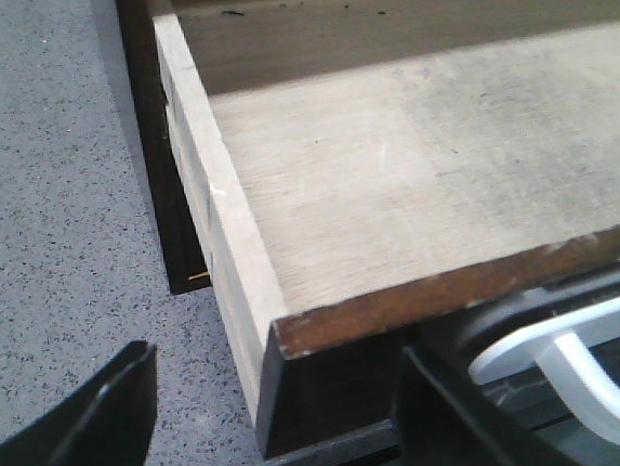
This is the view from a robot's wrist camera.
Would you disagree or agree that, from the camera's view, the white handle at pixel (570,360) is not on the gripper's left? Agree.
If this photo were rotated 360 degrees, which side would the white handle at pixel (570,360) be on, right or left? Right.
